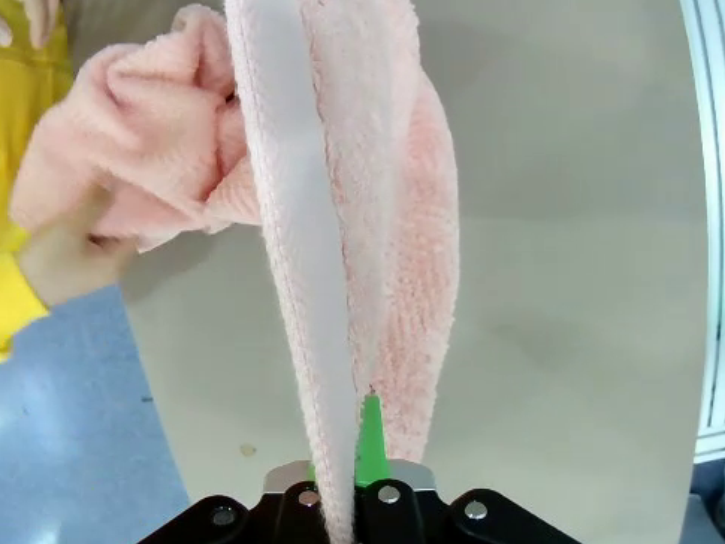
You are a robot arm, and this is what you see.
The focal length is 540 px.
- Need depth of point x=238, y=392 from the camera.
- The range from the camera to point x=238, y=392 is 556 mm.
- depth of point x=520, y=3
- The picture puts point x=520, y=3 at a depth of 415 mm.
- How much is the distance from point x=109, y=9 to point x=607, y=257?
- The distance separating point x=109, y=9 and point x=607, y=257 is roughly 542 mm.
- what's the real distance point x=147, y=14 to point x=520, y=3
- Between point x=147, y=14 and point x=520, y=3, the distance is 350 mm.
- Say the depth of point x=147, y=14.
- Point x=147, y=14 is at a depth of 462 mm.
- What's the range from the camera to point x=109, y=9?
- The depth of point x=109, y=9 is 465 mm.
